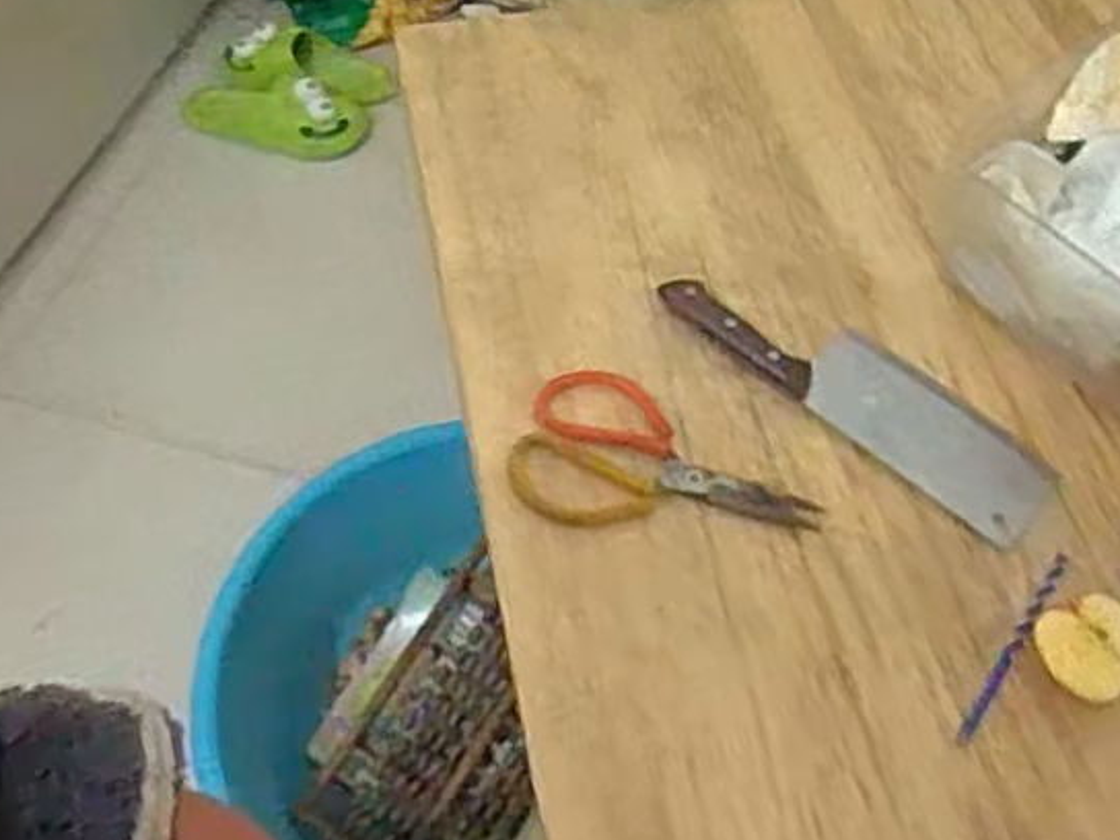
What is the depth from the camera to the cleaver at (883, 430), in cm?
86.9
